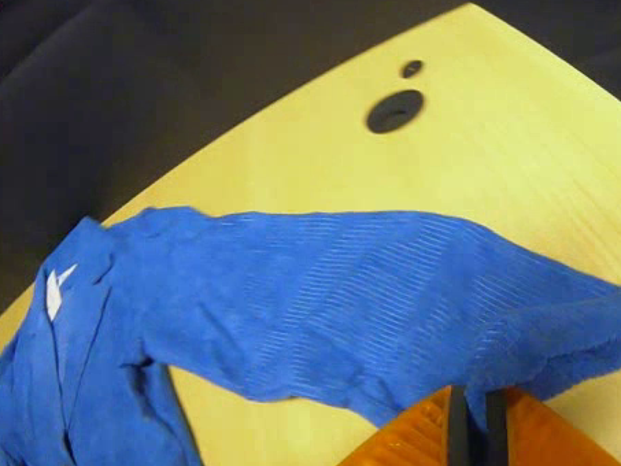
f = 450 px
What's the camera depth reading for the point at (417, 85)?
33.2 centimeters.
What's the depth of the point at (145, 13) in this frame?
35.7 centimeters.
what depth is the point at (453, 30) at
36.3 centimeters.
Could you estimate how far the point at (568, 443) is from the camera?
8.6 centimeters.
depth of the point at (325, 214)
29.3 centimeters.
